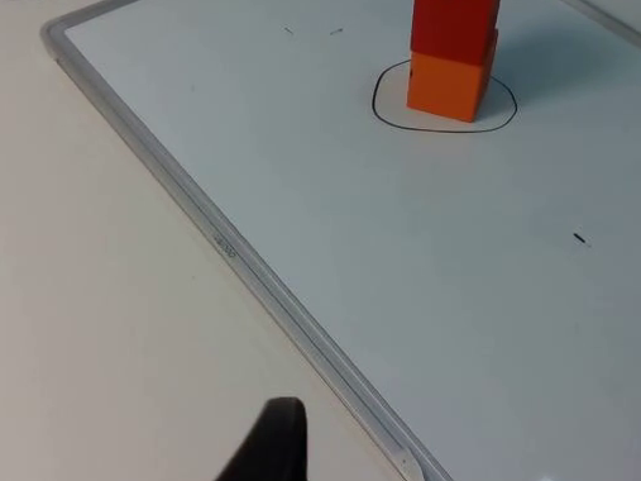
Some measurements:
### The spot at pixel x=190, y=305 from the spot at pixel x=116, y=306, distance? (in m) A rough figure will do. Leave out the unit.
0.04

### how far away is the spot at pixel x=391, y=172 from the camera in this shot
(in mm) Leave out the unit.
533

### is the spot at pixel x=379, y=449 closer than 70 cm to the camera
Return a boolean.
true

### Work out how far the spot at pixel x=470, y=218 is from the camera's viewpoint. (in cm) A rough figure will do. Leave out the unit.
50

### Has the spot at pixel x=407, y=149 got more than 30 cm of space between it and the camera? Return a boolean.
true

